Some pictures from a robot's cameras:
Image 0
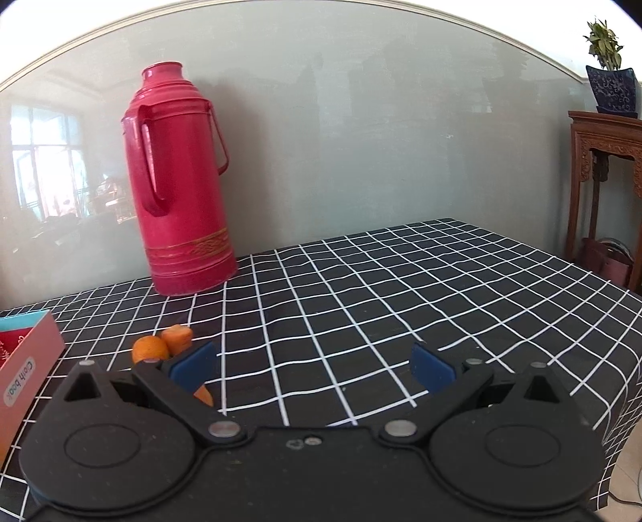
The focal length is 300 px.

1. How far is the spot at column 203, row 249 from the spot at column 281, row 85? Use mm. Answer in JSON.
{"estimate_mm": 337}
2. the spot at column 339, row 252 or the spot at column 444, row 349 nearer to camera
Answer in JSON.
{"estimate": "spot at column 444, row 349"}
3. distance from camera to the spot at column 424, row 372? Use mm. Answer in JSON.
{"estimate_mm": 108}
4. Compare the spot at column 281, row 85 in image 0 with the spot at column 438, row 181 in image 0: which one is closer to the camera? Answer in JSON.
{"estimate": "spot at column 281, row 85 in image 0"}
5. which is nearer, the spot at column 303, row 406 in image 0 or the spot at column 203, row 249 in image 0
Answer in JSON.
{"estimate": "spot at column 303, row 406 in image 0"}
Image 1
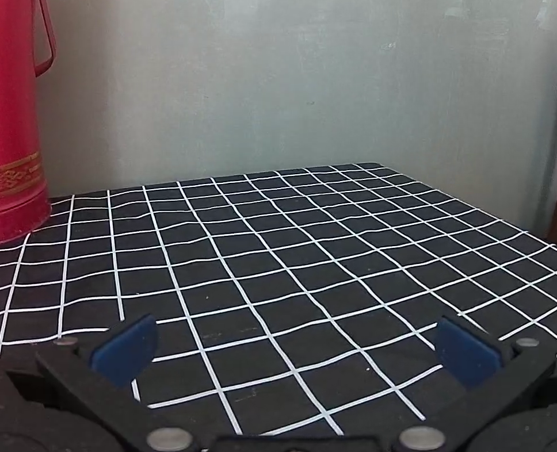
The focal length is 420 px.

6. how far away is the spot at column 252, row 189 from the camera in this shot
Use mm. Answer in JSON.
{"estimate_mm": 538}
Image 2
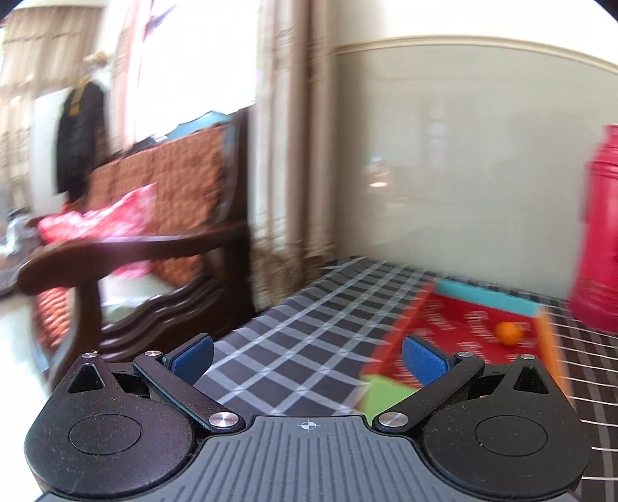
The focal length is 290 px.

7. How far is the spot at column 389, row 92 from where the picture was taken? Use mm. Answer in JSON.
{"estimate_mm": 554}
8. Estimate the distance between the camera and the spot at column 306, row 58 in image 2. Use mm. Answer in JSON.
{"estimate_mm": 524}
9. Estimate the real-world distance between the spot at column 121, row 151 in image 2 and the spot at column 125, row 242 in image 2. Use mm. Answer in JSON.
{"estimate_mm": 1338}
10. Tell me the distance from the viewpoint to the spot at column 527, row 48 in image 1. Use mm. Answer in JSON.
{"estimate_mm": 762}
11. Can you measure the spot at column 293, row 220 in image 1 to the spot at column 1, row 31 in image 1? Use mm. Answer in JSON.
{"estimate_mm": 355}
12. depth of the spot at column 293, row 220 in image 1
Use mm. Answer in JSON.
{"estimate_mm": 451}
